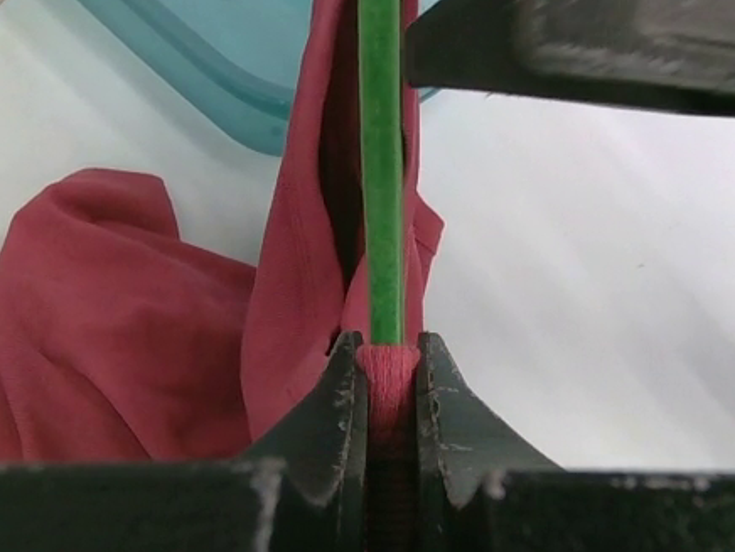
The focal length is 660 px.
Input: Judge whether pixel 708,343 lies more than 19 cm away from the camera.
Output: Yes
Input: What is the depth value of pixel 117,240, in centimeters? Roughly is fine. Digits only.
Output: 35
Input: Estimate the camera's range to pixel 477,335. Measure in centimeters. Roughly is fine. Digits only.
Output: 42
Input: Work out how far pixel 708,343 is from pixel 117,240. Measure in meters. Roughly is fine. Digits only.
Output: 0.41
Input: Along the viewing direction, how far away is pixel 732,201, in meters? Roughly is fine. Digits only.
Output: 0.56
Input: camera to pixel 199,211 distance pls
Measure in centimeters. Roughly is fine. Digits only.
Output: 41
